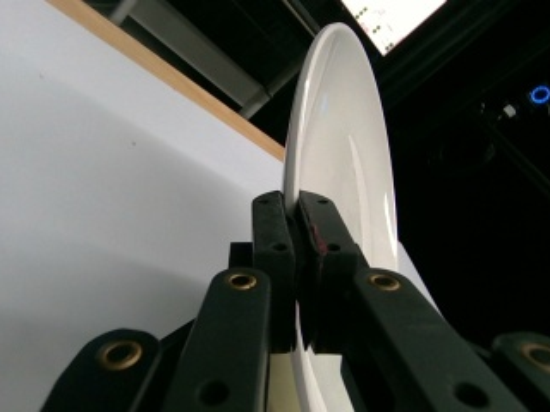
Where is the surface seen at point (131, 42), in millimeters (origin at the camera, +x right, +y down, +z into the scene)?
(-160, -183, 404)

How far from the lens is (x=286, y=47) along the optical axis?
5.665 ft

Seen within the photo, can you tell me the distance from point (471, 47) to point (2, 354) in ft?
5.653

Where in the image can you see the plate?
[339,146]

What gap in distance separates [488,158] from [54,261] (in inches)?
63.05

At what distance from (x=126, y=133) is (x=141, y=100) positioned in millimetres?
57

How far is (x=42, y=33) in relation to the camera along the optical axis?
254mm

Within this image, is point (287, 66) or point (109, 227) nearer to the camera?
point (109, 227)

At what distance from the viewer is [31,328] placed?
142mm

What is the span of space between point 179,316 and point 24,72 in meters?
0.175

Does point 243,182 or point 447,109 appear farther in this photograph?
point 447,109

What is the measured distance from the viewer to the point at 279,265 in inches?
3.20

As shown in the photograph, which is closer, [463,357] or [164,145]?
[463,357]

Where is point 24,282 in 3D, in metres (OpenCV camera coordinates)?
(-0.105, 0.032, 0.149)

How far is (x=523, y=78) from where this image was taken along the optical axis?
139.6 cm

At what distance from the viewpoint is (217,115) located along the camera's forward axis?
0.468 m

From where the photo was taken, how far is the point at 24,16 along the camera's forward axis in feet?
0.819

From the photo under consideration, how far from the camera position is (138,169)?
250mm
